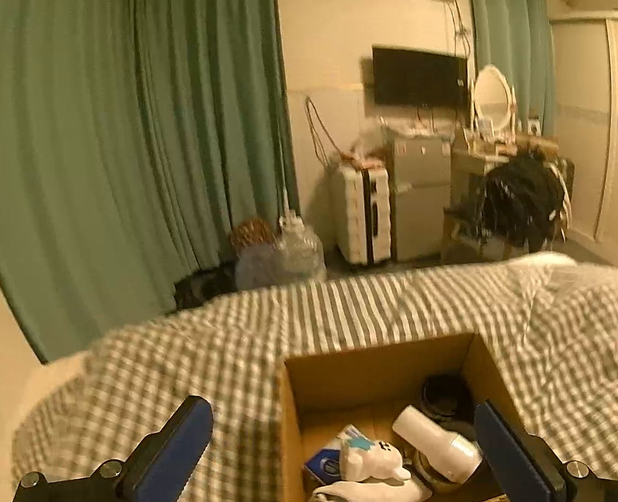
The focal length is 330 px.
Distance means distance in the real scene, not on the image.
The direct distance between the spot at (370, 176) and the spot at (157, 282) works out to 4.4 ft.
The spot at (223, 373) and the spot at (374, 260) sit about 5.7 ft from each other.
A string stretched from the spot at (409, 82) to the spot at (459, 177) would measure 2.4 ft.
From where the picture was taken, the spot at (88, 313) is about 3.1 ft away.
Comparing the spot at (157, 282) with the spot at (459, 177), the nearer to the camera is the spot at (157, 282).
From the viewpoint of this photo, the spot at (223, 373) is 1.2 ft away.
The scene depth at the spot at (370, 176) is 5.9 ft.
